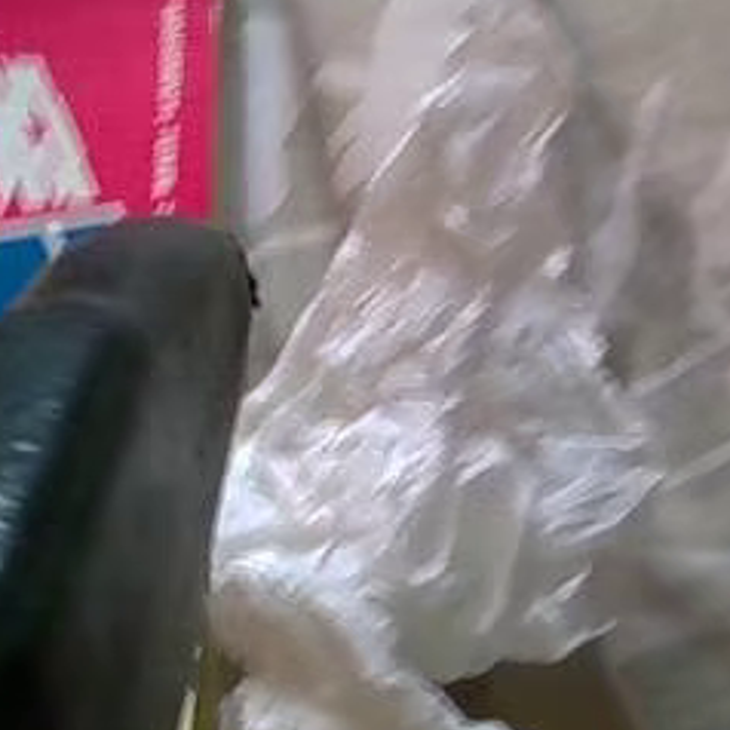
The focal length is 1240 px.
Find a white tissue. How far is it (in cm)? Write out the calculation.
Pixel: (437, 464)
Endpoints: (285, 350), (651, 472)
Span in the image = √((651 - 285)² + (472 - 350)²) = 386 px
Actual span ≈ 4.7 cm
Distance from the camera = focal length · actual span / span in the image = 1240 · 4.7 / 386 = 15.1 cm
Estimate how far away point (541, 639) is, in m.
0.141
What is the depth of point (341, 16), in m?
0.186
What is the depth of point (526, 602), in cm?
13.9
